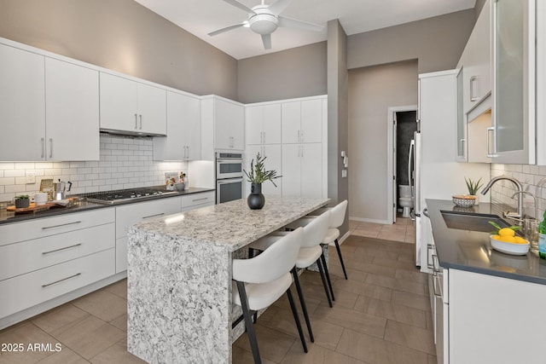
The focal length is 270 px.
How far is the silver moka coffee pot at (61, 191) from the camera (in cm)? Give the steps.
Edge pixels: (59, 179), (59, 200)
Physical span ≈ 21.5 cm
Apparent span = 200 − 179 = 21 px
Distance from the camera = focal length × physical span ÷ apparent span = 270 × 21.5 ÷ 21 = 276.4 cm
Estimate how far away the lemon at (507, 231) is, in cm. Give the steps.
Edge pixels: (497, 232), (515, 232)
Physical span ≈ 8.4 cm
Apparent span = 515 − 497 = 18 px
Distance from the camera = focal length × physical span ÷ apparent span = 270 × 8.4 ÷ 18 = 126.0 cm
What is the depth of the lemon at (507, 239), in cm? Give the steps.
Edge pixels: (497, 238), (515, 239)
Physical span ≈ 8.1 cm
Apparent span = √((515 − 497)² + (239 − 238)²) = 18 px
Distance from the camera = focal length × physical span ÷ apparent span = 270 × 8.1 ÷ 18 = 121.5 cm
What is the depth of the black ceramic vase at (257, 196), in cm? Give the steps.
Edge pixels: (256, 182), (256, 209)
Physical span ≈ 24.2 cm
Apparent span = 209 − 182 = 27 px
Distance from the camera = focal length × physical span ÷ apparent span = 270 × 24.2 ÷ 27 = 242.0 cm
